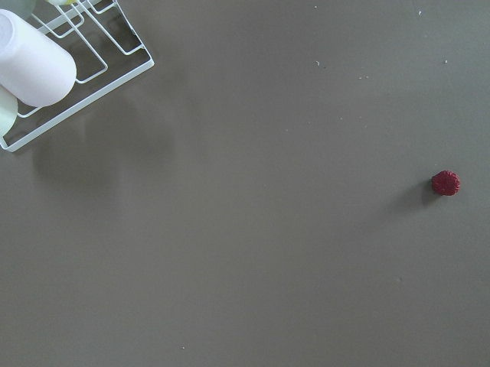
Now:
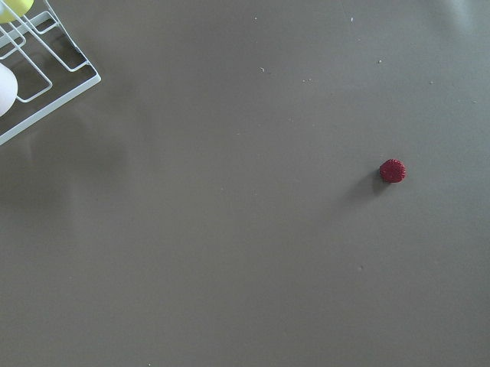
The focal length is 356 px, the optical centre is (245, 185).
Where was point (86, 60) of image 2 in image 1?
[141, 43]
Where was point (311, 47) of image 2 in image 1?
[372, 42]
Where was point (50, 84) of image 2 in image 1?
[105, 66]
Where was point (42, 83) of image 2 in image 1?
[97, 65]
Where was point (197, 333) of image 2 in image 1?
[230, 324]
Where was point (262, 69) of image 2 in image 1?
[318, 63]
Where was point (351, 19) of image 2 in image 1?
[419, 13]
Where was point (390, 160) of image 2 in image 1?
[445, 172]
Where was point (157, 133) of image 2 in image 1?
[205, 123]
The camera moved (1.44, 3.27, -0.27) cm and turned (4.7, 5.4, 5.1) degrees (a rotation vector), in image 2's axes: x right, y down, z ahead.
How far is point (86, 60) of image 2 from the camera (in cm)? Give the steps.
In image 1: (141, 43)
Lens distortion: small
With the camera's turn undone = (141, 43) rotated by (-4.7, -5.4, -5.1) degrees = (96, 83)
Disparity in y = 83 - 60 = 23 px
Pixels from centre = 83 - 185 = -102 px
Depth = (focal length * move down - pixels from centre * move ahead) / disparity = (356 * 3.27 - (-102) * (-0.27)) / 23 = (1164.12 - 27.54) / 23 = 1136.58 / 23 = 49.4 cm
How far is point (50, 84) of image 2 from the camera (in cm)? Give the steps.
In image 1: (105, 66)
Lens distortion: small
With the camera's turn undone = (105, 66) rotated by (-4.7, -5.4, -5.1) degrees = (59, 108)
Disparity in y = 108 - 84 = 24 px
Pixels from centre = 108 - 185 = -77 px
Depth = (focal length * move down - pixels from centre * move ahead) / disparity = (356 * 3.27 - (-77) * (-0.27)) / 24 = (1164.12 - 20.79) / 24 = 1143.33 / 24 = 47.6 cm
